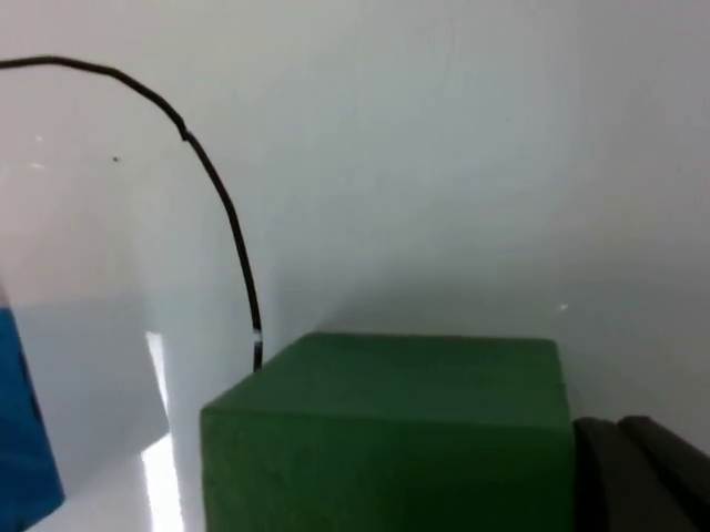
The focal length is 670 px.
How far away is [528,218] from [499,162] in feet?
0.039

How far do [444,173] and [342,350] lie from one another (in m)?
0.040

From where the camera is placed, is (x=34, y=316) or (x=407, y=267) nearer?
(x=407, y=267)

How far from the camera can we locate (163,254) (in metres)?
0.148

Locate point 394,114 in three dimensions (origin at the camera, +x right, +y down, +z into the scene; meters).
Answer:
(0.008, -0.033, 0.132)

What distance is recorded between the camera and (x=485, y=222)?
0.426ft

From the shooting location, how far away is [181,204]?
146mm

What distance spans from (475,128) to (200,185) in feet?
0.192

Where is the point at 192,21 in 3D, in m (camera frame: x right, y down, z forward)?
(-0.033, -0.055, 0.141)

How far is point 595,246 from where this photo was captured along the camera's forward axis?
0.125 meters

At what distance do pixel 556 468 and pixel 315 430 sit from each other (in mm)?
31

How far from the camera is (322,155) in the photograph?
137 mm

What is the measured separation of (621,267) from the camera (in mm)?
124

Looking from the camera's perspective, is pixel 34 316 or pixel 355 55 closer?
pixel 355 55

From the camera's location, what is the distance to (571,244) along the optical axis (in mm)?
126

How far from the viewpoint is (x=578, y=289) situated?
127 mm

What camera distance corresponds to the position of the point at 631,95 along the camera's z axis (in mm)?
121

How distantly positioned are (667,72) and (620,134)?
13 millimetres

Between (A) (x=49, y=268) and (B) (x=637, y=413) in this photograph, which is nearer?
(B) (x=637, y=413)

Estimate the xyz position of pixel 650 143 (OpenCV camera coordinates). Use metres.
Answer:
(0.053, -0.025, 0.121)
